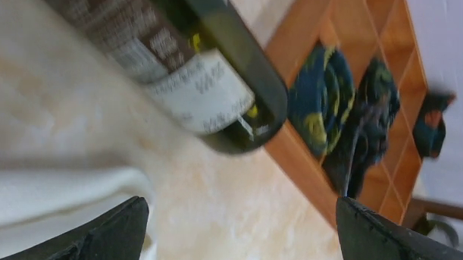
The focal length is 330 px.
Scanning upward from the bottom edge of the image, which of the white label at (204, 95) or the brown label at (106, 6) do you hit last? the brown label
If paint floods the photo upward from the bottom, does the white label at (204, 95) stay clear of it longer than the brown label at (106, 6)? no
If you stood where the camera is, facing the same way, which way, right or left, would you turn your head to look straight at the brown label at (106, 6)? left
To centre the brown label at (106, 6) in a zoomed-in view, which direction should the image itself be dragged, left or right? right
